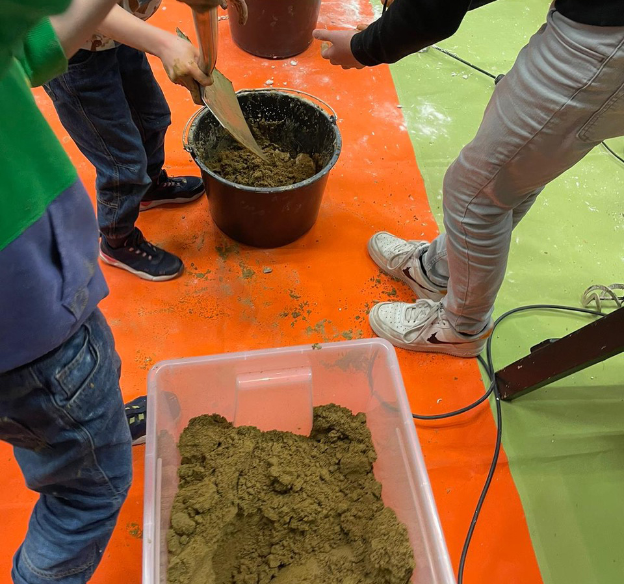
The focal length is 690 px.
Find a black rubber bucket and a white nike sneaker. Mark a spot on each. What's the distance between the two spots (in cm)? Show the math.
Black rubber bucket: at (277, 202), depth ≈ 144.8 cm
White nike sneaker: at (424, 329), depth ≈ 142.1 cm
Difference across the image ≈ 40.3 cm
Depth difference = 144.8 − 142.1 = 2.7 cm
Total distance = √(difference across the image² + depth difference²) = √(40.3² + 2.7²) = 40.4 cm
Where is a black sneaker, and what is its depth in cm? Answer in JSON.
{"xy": [142, 258], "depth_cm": 148.7}
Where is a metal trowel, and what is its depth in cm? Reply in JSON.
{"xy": [221, 83], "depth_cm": 133.2}
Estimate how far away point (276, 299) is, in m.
1.508
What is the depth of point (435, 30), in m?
1.092
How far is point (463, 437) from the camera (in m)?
1.344
